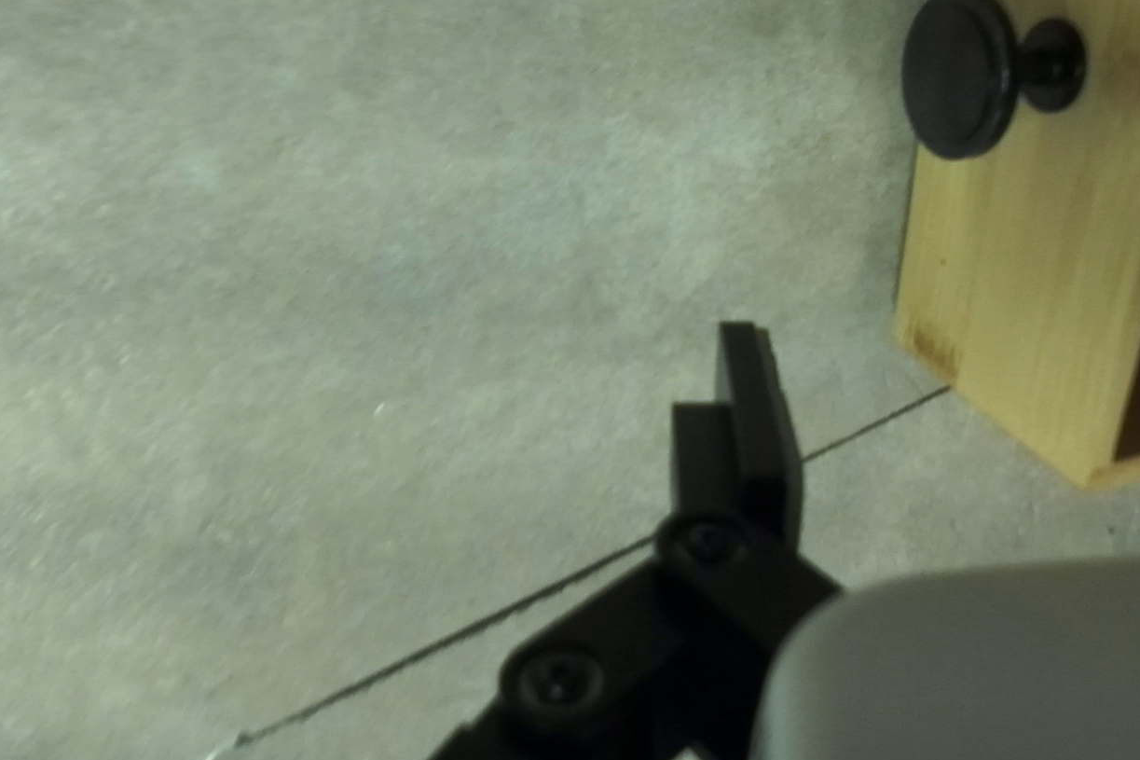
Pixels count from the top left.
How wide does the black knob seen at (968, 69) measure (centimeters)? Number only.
3.1
